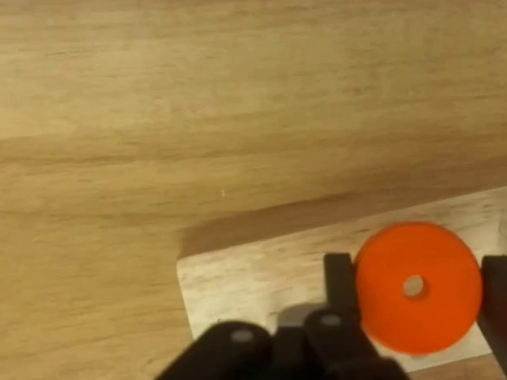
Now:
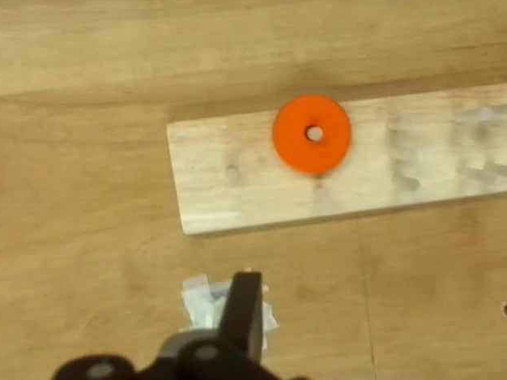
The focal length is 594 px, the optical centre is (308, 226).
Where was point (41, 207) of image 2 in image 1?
[7, 307]
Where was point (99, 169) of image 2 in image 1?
[90, 253]
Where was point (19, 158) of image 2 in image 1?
out of view
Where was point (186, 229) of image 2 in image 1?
hidden
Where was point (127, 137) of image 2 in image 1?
[133, 207]
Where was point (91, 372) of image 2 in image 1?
on the gripper
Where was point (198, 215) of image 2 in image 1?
hidden
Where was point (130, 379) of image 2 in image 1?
on the gripper
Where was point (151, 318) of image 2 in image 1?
out of view
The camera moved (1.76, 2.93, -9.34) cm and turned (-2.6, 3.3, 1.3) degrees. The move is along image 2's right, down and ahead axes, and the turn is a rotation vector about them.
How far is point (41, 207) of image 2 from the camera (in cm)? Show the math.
Same point in image 1: (7, 307)
Lens distortion: small
With the camera's turn undone = (7, 307) rotated by (2.6, -3.3, -1.3) degrees = (-34, 289)
Parallax in y = 289 − 207 = 82 px
Pixels from centre = 289 − 226 = 63 px
Depth = (focal length × move down − pixels from centre × move ahead) ÷ parallax = (594 × 2.93 − 63 × (-9.34)) ÷ 82 = (1740.42 − (-588.42)) ÷ 82 = 2328.84 ÷ 82 = 28.4 cm
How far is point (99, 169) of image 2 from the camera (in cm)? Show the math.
Same point in image 1: (90, 253)
Lens distortion: small
With the camera's turn undone = (90, 253) rotated by (2.6, -3.3, -1.3) degrees = (51, 232)
Parallax in y = 232 − 169 = 63 px
Pixels from centre = 232 − 226 = 6 px
Depth = (focal length × move down − pixels from centre × move ahead) ÷ parallax = (594 × 2.93 − 6 × (-9.34)) ÷ 63 = (1740.42 − (-56.04)) ÷ 63 = 1796.46 ÷ 63 = 28.5 cm
